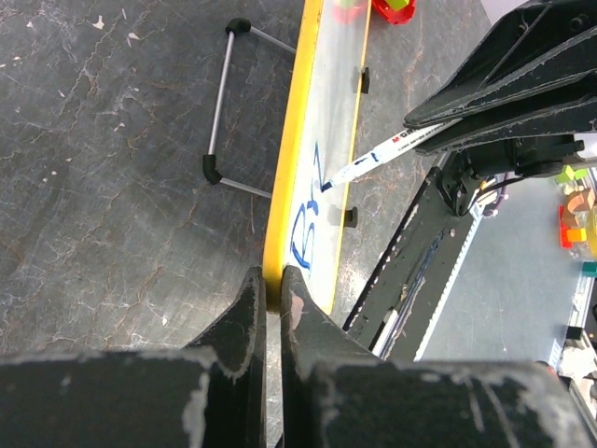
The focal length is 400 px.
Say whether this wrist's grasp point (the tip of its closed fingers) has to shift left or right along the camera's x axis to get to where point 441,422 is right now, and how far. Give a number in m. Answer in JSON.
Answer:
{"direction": "right", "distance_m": 0.020}

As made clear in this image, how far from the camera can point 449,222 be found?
0.571 m

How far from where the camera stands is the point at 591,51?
0.163 m

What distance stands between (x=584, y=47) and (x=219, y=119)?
0.855ft

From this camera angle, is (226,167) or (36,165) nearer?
(36,165)

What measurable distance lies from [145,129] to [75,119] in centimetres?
5.0

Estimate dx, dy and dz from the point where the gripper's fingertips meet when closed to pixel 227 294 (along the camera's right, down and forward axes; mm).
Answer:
(-53, 41, 194)

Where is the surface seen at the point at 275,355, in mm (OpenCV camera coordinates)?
(-5, 27, 83)

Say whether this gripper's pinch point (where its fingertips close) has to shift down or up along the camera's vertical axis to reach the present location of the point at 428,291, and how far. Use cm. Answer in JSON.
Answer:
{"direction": "down", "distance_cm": 6.8}

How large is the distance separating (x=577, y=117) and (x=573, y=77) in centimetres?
1.8

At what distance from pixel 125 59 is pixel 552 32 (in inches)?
10.83

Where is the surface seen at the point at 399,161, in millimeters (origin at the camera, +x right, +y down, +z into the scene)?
(126, -78, 514)

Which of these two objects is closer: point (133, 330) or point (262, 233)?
point (133, 330)

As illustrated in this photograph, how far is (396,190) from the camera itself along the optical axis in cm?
50.6

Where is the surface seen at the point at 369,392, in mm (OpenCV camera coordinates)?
(6, 13, 32)

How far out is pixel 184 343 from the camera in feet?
1.033

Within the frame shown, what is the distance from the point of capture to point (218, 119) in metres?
0.349

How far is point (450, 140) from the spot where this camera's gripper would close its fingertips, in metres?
0.117

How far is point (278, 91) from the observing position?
1.293 ft

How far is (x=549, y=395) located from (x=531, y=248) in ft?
2.688

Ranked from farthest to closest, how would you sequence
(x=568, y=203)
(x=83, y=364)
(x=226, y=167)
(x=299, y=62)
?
1. (x=568, y=203)
2. (x=226, y=167)
3. (x=299, y=62)
4. (x=83, y=364)

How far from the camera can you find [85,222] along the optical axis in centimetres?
27.4

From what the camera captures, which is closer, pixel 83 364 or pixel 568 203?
pixel 83 364

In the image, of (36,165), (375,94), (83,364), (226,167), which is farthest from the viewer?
(375,94)

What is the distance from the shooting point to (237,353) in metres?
0.074

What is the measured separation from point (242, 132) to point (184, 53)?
0.081 meters

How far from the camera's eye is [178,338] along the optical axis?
0.312m
